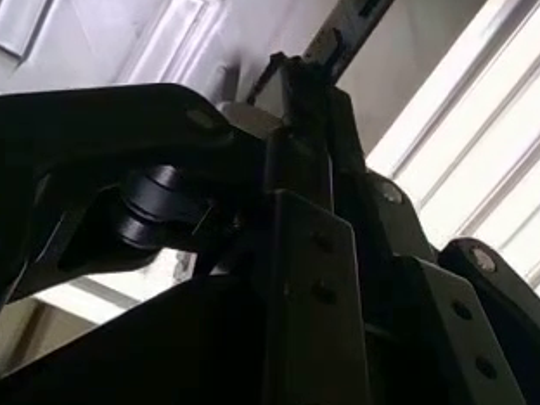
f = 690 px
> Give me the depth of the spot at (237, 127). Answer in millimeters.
about 121 millimetres
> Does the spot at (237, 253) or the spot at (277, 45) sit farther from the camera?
the spot at (277, 45)
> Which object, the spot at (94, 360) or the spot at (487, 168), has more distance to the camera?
the spot at (487, 168)
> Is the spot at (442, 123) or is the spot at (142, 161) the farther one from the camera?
the spot at (442, 123)
